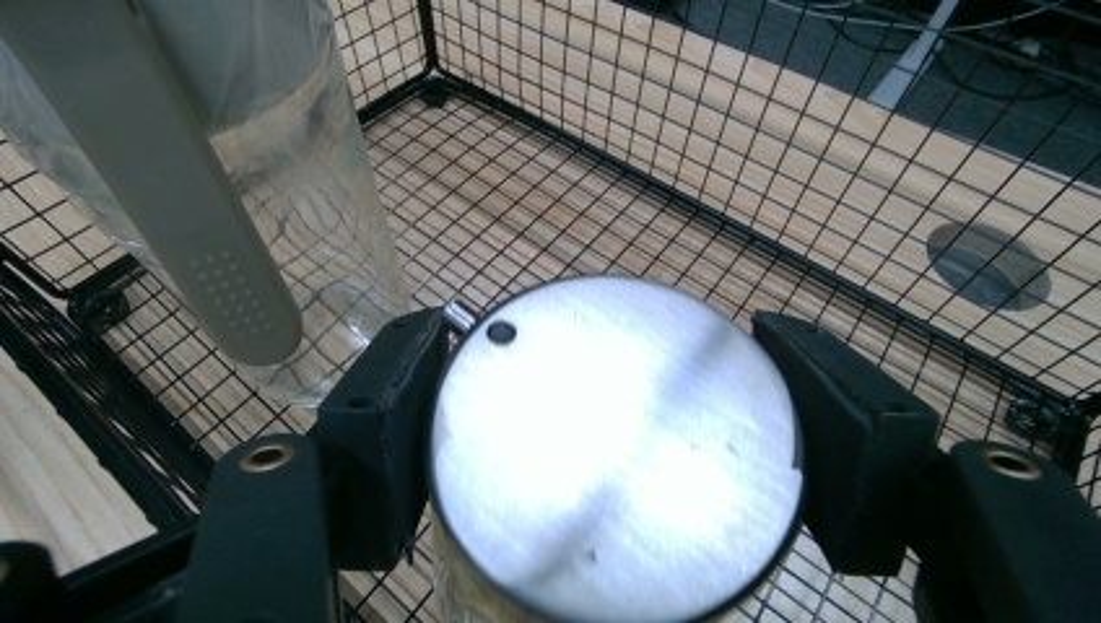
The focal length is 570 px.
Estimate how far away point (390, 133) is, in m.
0.279
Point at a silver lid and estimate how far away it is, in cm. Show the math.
Pixel: (616, 476)
Opposite edges: (432, 449), (795, 449)
Size in the image = 795 − 432 = 363 px
True size ≈ 4.1 cm
Depth = focal length × true size / size in the image = 570 × 4.1 / 363 = 6.4 cm
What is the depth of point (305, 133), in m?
0.111
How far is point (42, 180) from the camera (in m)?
0.256
